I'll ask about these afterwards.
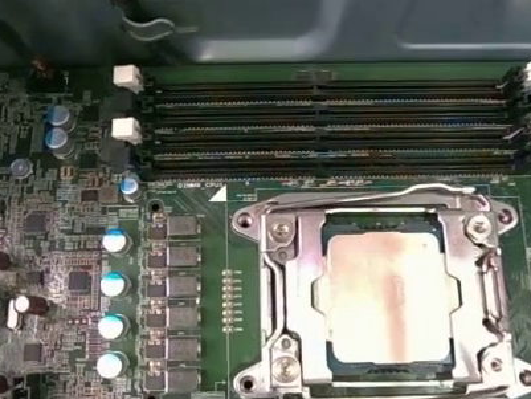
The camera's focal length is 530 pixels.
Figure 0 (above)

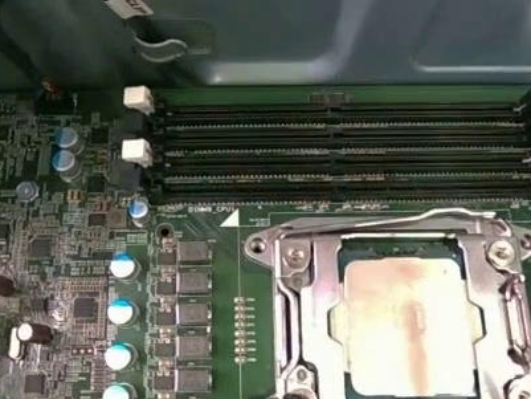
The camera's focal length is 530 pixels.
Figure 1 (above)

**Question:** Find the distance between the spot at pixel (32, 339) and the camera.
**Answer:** ~6.3 inches

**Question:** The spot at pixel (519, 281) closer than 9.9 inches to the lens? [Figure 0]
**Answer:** yes

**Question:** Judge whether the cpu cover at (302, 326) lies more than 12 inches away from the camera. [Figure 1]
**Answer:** no

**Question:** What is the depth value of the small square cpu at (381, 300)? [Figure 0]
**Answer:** ~6.9 inches

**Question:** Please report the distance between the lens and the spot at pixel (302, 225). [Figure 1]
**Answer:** ~7.1 inches

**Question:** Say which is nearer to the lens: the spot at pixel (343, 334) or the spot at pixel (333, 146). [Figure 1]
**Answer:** the spot at pixel (343, 334)

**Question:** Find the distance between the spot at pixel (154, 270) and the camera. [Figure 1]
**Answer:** ~6.9 inches

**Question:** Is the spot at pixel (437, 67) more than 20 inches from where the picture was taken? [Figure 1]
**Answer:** no

